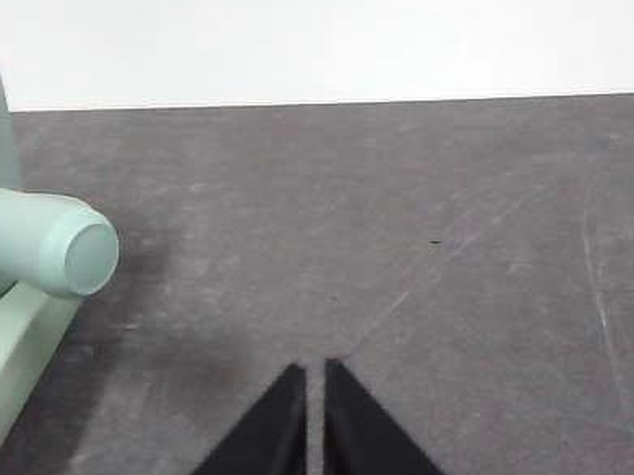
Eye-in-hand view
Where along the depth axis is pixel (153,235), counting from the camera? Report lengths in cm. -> It's roughly 49.9 cm from the lens.
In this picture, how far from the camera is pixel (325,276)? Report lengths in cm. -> Somewhere near 44.6 cm.
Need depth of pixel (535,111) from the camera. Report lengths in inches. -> Close to 27.8 in.
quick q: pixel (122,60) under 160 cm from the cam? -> yes
